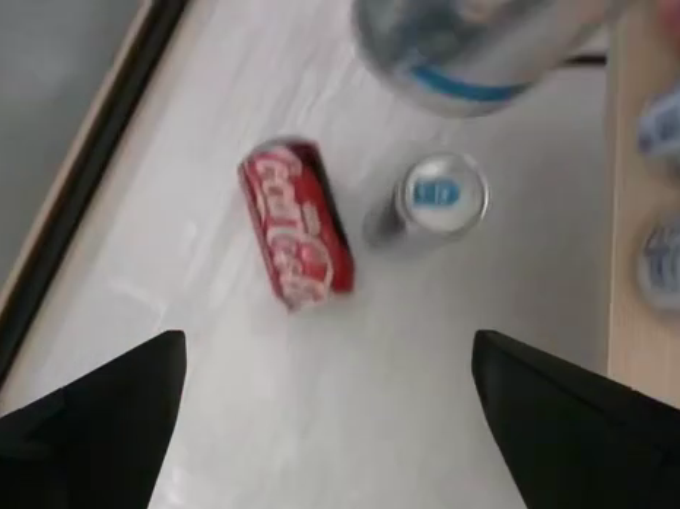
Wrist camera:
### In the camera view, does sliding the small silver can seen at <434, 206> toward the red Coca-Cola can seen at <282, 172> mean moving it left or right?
left

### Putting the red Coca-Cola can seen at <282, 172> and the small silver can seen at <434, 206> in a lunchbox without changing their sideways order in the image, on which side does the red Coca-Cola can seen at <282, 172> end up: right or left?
left

